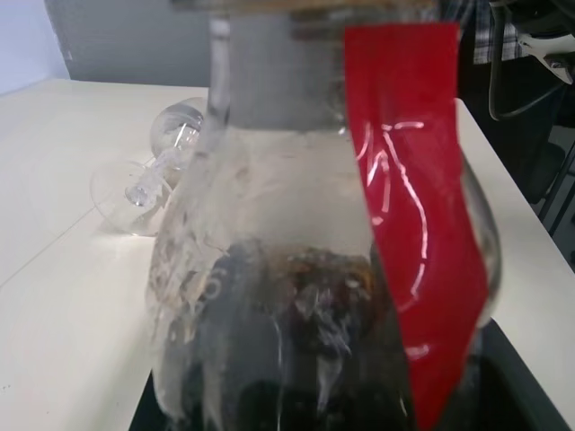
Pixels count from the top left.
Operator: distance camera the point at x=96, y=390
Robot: 0.191 meters
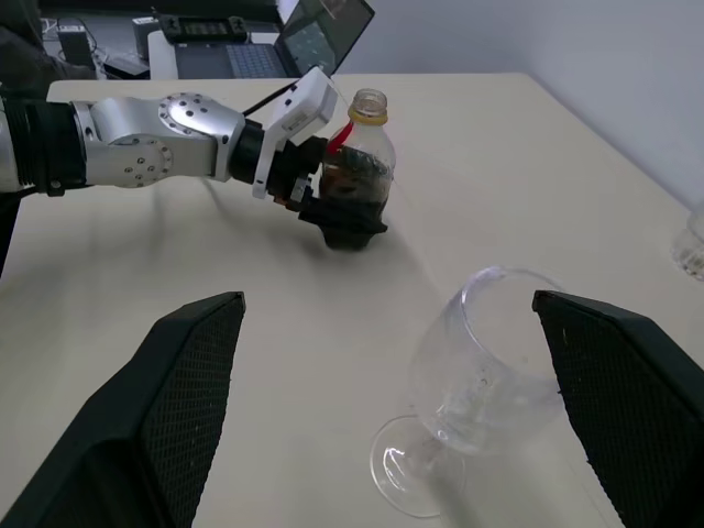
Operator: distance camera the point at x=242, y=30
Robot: 1.018 meters
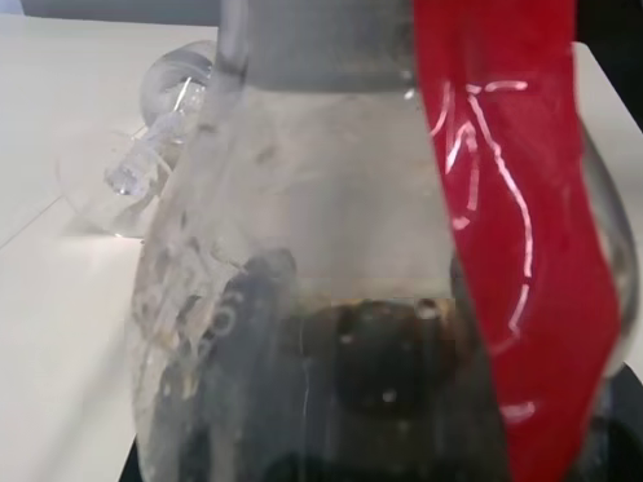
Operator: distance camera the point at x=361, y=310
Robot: 0.078 meters
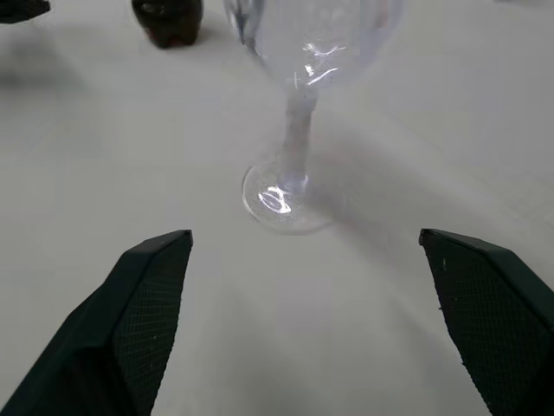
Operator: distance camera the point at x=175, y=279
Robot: 0.087 meters
